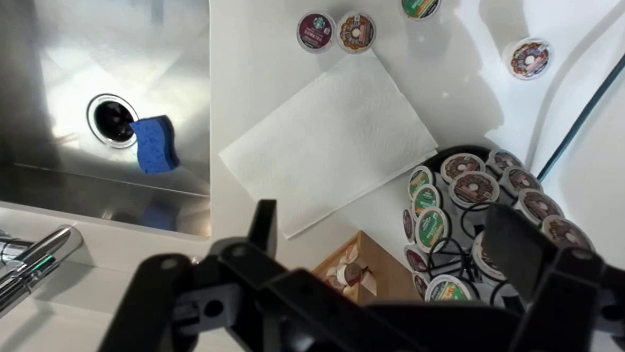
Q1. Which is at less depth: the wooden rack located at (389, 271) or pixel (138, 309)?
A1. Pixel (138, 309).

